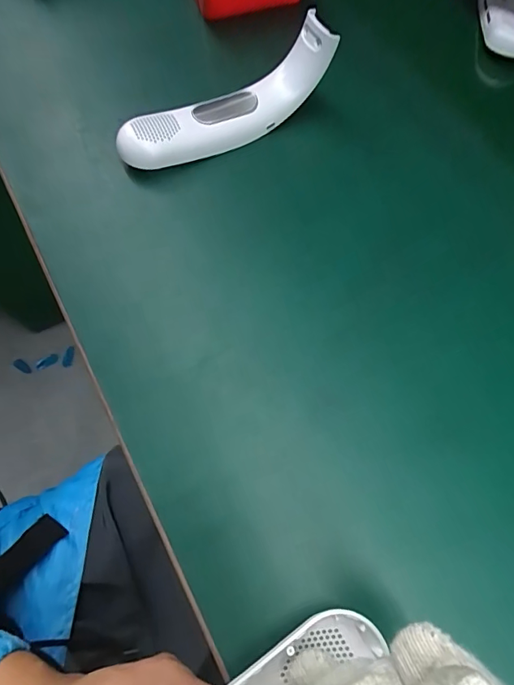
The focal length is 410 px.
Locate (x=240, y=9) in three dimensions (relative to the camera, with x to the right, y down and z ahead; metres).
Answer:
(-0.018, -0.366, 0.451)

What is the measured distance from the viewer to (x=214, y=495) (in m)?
0.692

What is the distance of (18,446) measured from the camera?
3.924 ft

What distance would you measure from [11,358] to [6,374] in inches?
2.13

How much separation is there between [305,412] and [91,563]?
37.2 cm

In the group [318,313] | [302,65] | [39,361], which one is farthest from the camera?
[39,361]

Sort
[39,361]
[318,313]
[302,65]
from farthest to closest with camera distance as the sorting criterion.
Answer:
[39,361] > [318,313] > [302,65]

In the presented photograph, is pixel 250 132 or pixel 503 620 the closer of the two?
pixel 250 132

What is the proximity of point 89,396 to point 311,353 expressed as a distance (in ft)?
2.573

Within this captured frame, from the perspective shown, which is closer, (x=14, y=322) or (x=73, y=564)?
(x=73, y=564)

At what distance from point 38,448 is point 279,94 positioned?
3.927 feet

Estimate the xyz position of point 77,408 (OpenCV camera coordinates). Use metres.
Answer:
(-0.513, 0.191, 1.163)

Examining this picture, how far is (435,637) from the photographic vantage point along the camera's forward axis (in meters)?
0.152

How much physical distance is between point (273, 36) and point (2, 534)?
2.093 feet

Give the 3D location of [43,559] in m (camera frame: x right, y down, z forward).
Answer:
(-0.203, 0.207, 0.385)

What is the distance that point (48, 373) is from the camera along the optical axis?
1.121 metres

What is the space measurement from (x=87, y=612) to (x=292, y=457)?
0.383 m

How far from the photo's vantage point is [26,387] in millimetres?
1146

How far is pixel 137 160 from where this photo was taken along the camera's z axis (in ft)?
1.115

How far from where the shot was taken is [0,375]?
3.800 ft

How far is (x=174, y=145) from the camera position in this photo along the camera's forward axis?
1.117ft

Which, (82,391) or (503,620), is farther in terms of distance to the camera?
(82,391)

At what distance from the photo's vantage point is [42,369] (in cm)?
110.4
